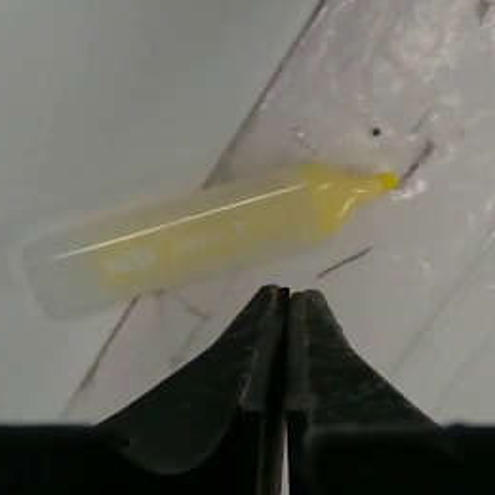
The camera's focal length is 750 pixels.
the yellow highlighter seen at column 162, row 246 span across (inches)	1.0
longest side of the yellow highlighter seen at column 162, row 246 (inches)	4.3
